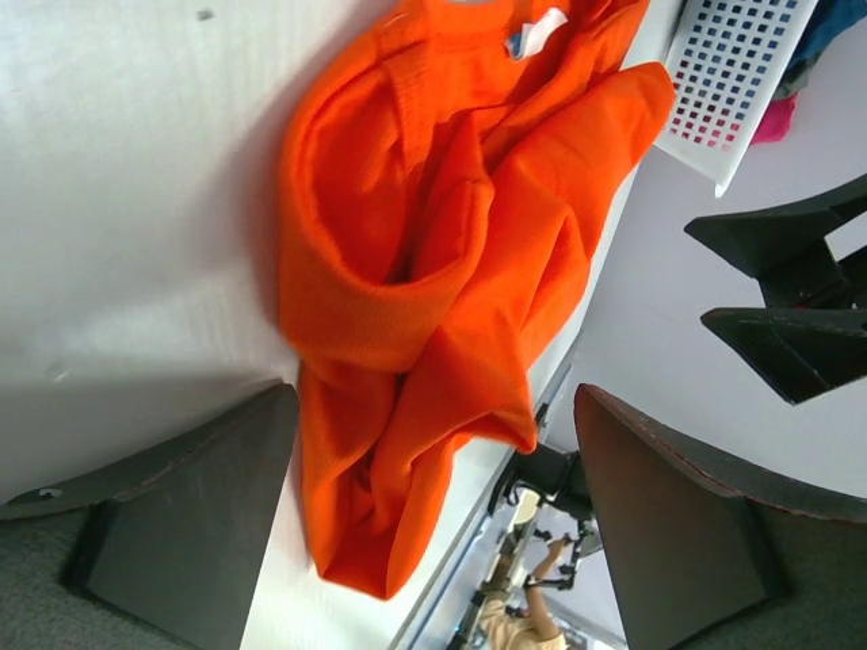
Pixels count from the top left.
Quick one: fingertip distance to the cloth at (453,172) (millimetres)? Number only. 64
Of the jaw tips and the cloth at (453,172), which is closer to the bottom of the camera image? the jaw tips
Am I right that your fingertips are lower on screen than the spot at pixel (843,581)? no
